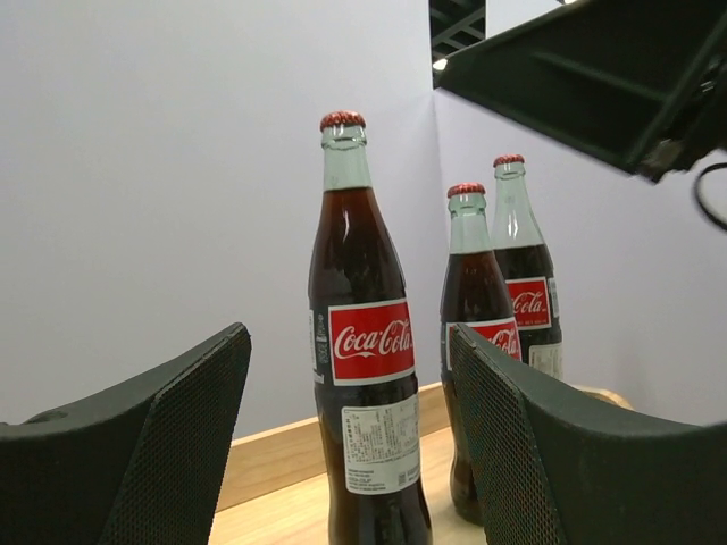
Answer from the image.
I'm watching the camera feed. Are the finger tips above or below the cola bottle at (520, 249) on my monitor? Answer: Below
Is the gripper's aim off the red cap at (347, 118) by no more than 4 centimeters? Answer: Yes
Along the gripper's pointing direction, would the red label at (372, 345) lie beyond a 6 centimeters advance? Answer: No
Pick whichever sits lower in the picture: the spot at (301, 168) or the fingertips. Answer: The fingertips
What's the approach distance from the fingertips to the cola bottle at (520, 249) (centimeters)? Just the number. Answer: 19.2
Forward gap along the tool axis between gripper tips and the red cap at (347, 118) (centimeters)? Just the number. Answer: 16.4
